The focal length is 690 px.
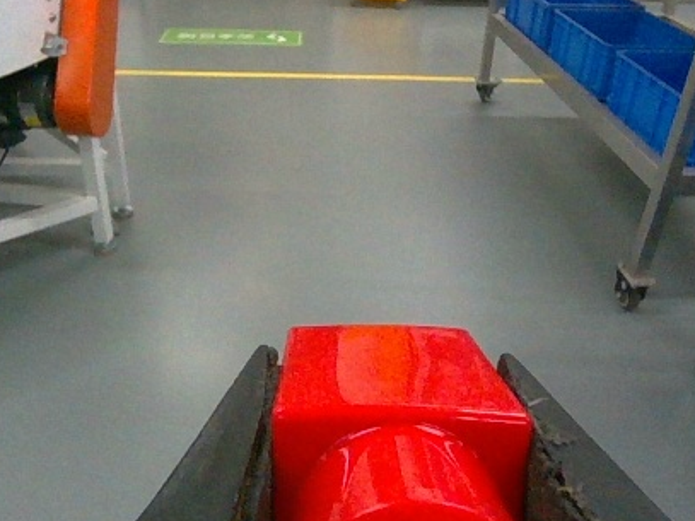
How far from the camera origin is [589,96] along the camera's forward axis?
2.033 meters

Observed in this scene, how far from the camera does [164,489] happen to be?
0.232 ft

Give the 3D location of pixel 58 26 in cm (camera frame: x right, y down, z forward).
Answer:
(-65.3, -52.9, 149.6)

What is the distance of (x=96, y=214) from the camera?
1867 millimetres

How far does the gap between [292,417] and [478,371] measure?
0.026 metres

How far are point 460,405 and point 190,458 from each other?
3.3 cm

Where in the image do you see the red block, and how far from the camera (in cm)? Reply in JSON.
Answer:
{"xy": [400, 462], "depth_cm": 7.7}

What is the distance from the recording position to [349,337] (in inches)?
3.97

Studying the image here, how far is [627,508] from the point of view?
2.83 inches

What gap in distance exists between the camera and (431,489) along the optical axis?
0.072m

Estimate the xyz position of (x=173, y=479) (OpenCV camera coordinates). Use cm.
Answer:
(-1.8, 2.3, 7.2)

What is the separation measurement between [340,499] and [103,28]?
65.71 inches

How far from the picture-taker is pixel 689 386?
1606 mm

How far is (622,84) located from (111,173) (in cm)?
147.8

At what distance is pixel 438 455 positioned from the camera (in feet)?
0.257
